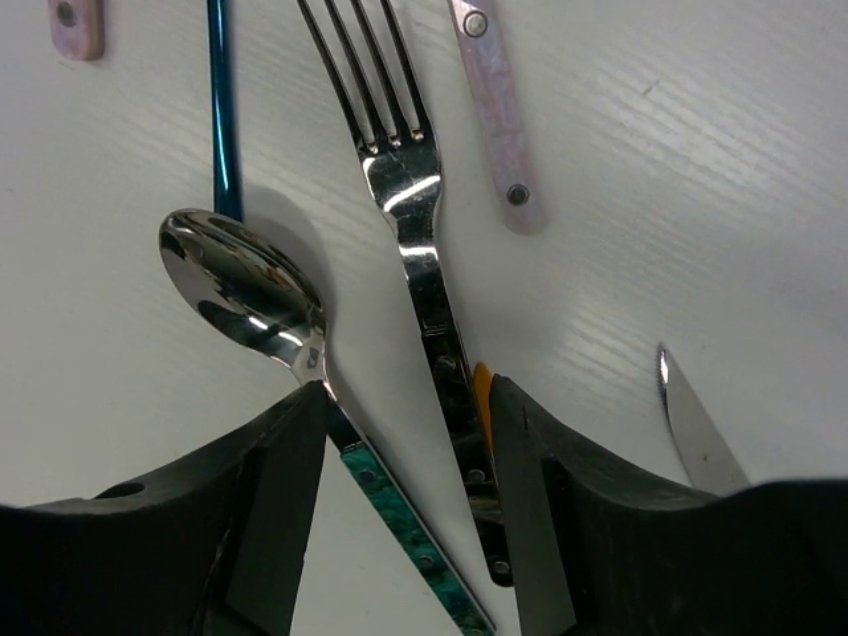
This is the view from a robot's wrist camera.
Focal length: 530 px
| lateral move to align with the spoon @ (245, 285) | left 0.05 m |
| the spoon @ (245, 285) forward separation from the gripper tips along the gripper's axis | 0.03 m |
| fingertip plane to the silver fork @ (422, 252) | 0.04 m |
